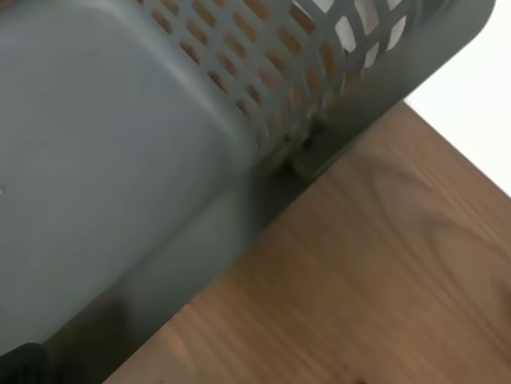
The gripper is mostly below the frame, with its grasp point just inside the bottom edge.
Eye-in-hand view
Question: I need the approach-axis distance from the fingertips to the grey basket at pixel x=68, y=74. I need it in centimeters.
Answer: Depth-wise, along the approach, the grey basket at pixel x=68, y=74 lies in front of the fingers by 31.8 cm.

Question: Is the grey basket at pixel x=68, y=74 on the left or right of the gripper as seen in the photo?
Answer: With respect to the fingers, the grey basket at pixel x=68, y=74 is located on the left.

